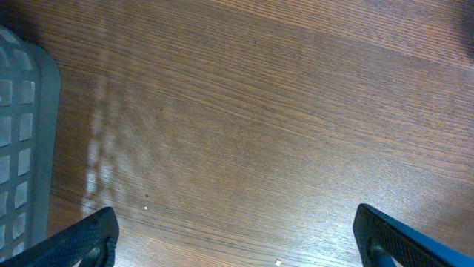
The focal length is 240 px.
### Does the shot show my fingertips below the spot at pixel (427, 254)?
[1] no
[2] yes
[1]

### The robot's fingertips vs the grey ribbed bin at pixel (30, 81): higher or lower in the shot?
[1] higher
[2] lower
[2]

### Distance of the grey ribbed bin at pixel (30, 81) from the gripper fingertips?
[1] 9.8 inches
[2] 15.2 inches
[1]

